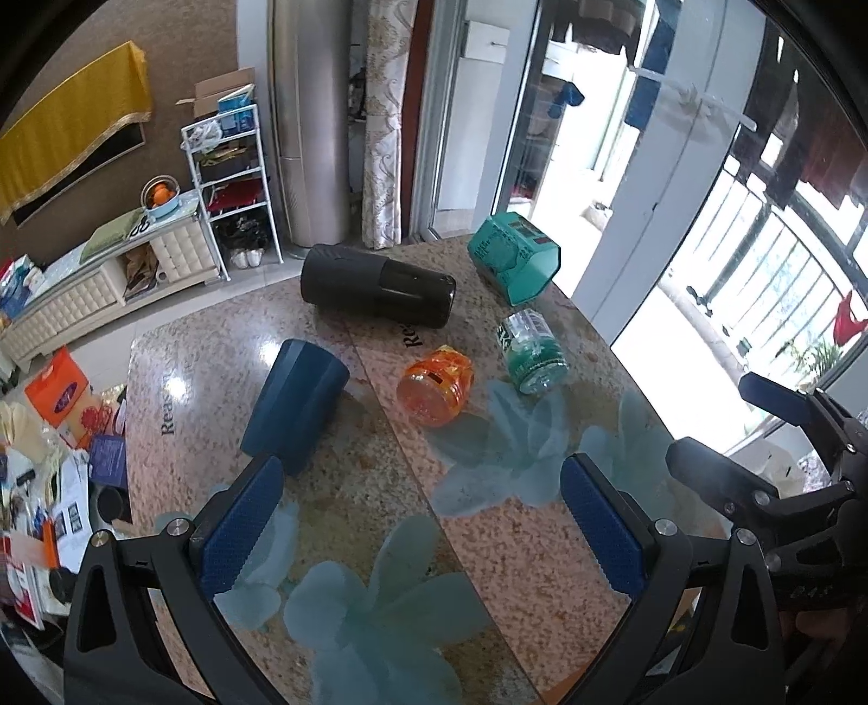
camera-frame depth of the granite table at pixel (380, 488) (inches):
11.7
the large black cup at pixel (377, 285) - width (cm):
7.1
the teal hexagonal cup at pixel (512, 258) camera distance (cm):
39.0
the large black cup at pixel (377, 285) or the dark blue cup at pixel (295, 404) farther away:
large black cup
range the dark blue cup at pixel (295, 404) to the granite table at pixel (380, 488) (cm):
11.1
